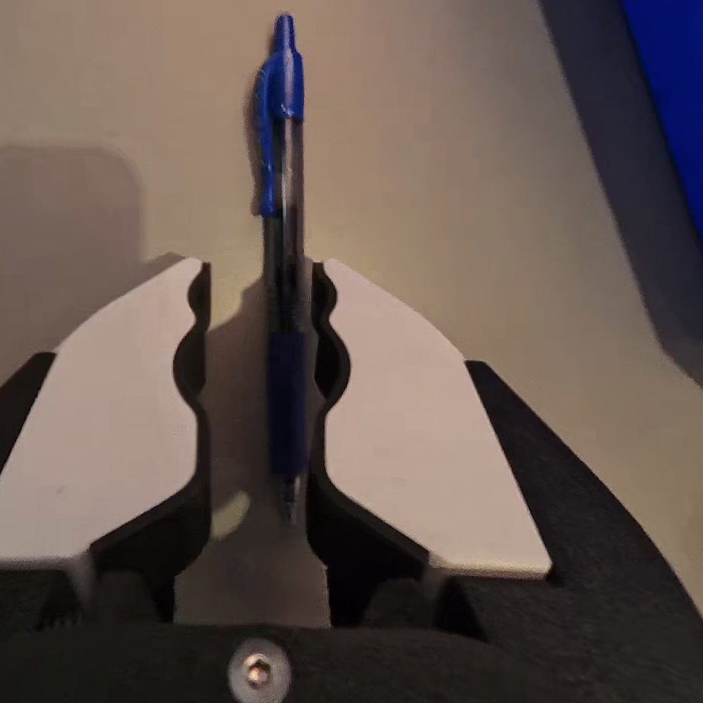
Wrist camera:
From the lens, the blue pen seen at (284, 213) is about 0.144 m away.
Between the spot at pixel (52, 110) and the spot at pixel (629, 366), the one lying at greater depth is the spot at pixel (629, 366).
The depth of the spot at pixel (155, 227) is 0.141 m.
